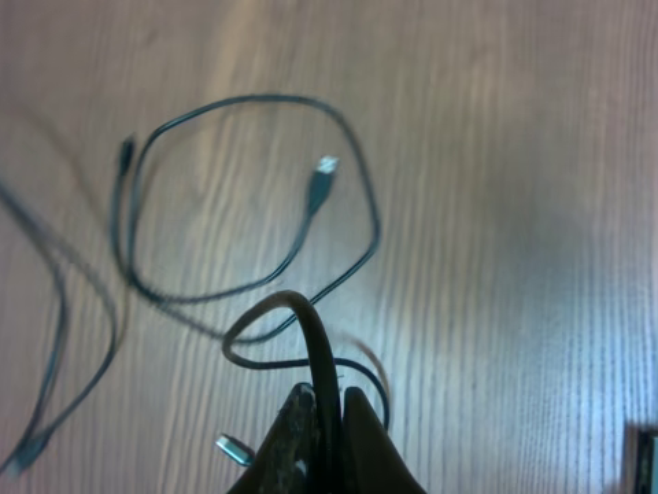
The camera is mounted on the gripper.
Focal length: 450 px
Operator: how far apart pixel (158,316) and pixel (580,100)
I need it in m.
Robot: Approx. 0.389 m.
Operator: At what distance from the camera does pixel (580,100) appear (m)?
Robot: Approx. 0.348 m.
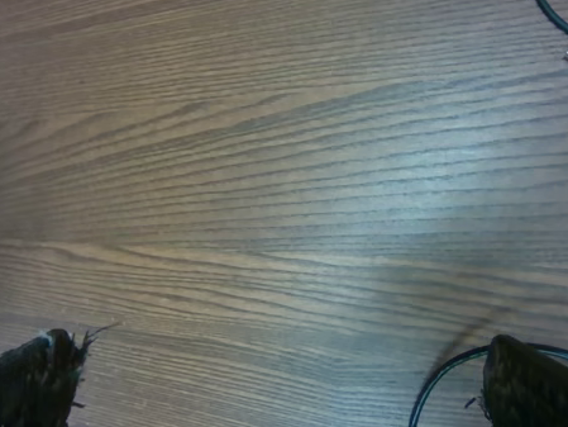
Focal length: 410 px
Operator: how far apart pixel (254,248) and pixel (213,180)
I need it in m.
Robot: Approx. 0.065 m.
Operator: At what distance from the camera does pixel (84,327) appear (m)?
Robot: Approx. 0.377 m.
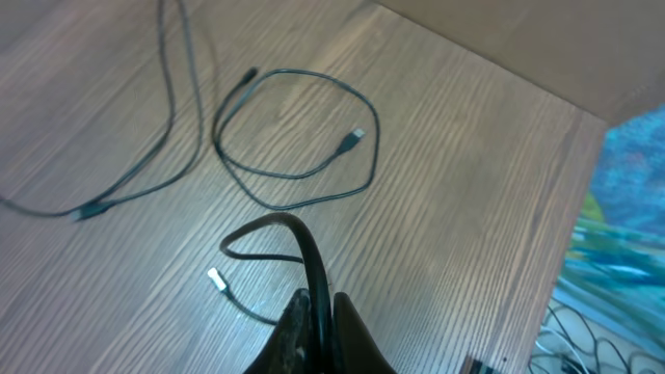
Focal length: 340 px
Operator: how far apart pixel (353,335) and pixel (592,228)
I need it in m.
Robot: Approx. 0.905 m.
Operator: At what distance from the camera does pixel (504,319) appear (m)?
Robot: Approx. 0.409 m.
